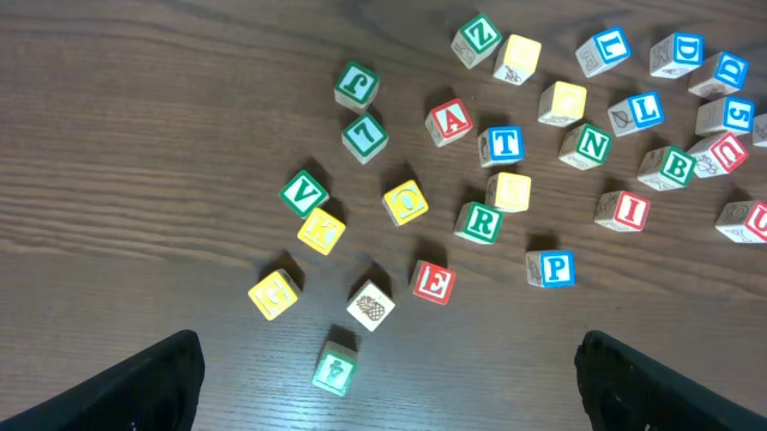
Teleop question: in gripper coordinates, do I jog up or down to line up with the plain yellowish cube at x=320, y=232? down
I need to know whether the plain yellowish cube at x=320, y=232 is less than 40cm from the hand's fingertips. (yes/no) yes
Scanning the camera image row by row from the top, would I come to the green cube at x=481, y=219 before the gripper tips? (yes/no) yes
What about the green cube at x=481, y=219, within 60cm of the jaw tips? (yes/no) yes
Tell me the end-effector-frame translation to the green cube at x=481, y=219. 8.2cm to the right, then 7.9cm down, then 23.0cm forward
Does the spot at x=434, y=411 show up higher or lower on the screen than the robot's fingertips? lower
